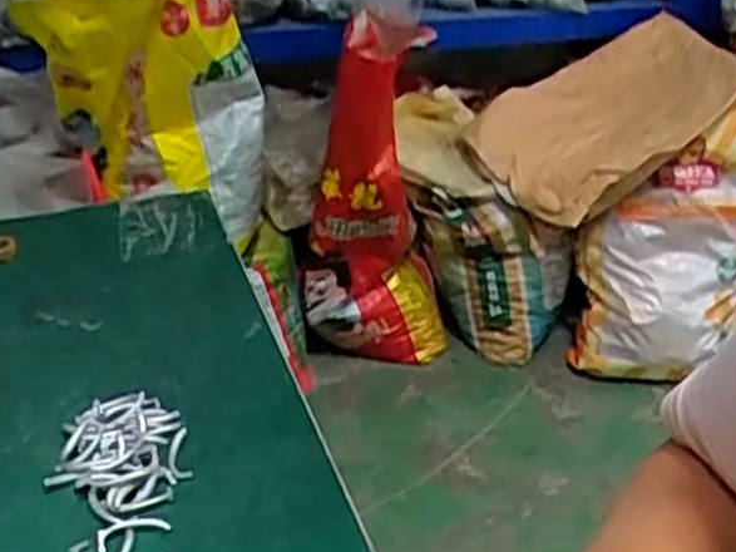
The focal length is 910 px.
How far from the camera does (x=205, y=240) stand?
0.59 metres

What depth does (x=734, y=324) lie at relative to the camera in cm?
170.0

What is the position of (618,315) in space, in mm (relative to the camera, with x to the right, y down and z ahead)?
(471, 74, 1696)

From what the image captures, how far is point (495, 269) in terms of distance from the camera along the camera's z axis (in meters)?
1.74

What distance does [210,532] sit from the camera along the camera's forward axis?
1.256ft

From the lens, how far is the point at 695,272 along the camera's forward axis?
166.4 centimetres

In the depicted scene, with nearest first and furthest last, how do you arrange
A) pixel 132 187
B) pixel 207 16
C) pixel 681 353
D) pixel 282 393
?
pixel 282 393 → pixel 207 16 → pixel 132 187 → pixel 681 353

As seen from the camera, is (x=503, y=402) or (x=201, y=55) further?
(x=503, y=402)

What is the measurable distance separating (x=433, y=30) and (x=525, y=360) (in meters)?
0.66

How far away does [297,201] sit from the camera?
66.88 inches

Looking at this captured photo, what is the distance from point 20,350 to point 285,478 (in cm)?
17.7

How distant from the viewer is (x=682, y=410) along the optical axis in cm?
38.2

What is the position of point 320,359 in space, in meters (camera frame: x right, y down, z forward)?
(-0.089, 0.156, 1.702)

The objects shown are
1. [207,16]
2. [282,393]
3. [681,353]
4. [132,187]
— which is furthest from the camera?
[681,353]

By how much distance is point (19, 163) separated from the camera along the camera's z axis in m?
1.46

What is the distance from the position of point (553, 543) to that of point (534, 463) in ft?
0.56

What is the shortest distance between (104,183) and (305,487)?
51.55 inches

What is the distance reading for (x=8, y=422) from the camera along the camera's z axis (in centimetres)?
44.5

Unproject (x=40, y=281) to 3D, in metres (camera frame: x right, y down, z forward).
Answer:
(-0.190, 0.003, 0.537)

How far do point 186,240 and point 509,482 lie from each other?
1019 millimetres

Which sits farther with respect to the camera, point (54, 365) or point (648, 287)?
point (648, 287)

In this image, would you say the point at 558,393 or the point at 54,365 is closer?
the point at 54,365

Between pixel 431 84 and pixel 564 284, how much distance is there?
1.606 feet
